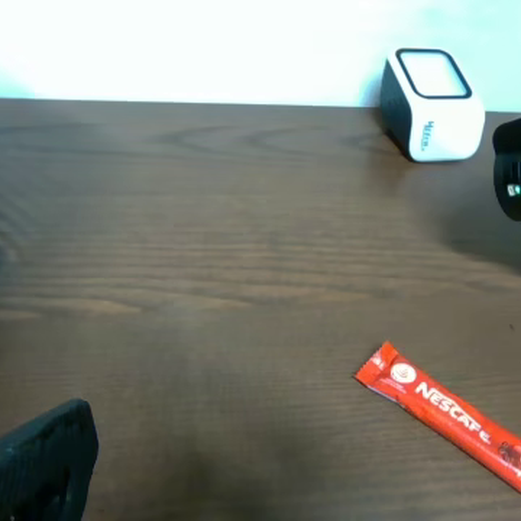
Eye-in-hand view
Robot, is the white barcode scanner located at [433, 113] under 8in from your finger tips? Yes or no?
No.
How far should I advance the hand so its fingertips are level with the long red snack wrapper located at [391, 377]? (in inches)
6.0in.
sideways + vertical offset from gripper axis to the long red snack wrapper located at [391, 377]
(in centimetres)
4.6cm to the right / 11.4cm down.
